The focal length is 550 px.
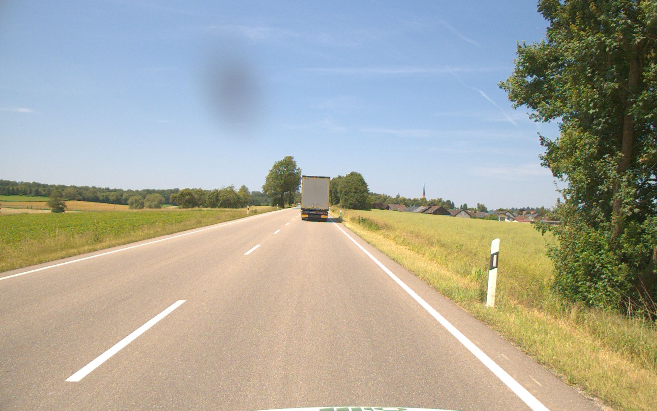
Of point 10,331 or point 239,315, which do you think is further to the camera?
point 239,315

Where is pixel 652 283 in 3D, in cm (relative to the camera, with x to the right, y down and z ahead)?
(544, 133, 944)

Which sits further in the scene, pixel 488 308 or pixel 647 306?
pixel 647 306

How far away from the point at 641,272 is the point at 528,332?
169 inches

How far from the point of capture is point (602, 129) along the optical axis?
9.96 meters

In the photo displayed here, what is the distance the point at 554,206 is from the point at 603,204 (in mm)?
2967

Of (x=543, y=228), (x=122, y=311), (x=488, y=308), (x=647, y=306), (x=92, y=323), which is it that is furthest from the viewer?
(x=543, y=228)

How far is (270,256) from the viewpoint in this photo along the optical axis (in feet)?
52.4

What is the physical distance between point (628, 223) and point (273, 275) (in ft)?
22.8

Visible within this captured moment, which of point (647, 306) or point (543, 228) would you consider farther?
point (543, 228)

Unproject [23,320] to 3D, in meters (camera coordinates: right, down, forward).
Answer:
(-4.00, 1.45, 7.12)

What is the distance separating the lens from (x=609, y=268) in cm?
957

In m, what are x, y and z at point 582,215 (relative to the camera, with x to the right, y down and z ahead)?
(4.95, 0.25, 11.01)

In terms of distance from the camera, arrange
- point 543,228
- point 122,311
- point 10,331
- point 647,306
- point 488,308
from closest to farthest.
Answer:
point 10,331 → point 122,311 → point 488,308 → point 647,306 → point 543,228

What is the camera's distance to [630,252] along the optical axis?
9299 millimetres

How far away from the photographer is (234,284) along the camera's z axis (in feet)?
34.7

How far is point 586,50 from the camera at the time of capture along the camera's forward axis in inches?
381

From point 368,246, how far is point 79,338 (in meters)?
15.2

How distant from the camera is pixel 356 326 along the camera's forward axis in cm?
706

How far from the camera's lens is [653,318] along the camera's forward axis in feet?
29.2

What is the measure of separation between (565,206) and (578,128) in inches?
94.4

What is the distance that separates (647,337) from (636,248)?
2.52m

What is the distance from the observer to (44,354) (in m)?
5.57
